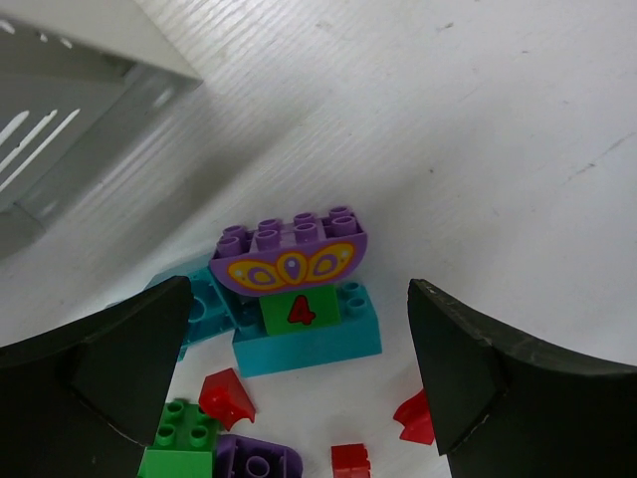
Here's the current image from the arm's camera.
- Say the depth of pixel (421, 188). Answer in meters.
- It's roughly 0.181 meters from the lens.
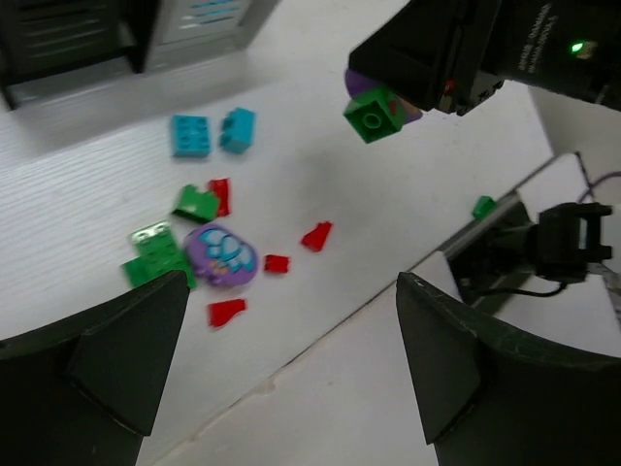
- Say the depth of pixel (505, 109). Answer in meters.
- It's roughly 0.590 meters from the lens.
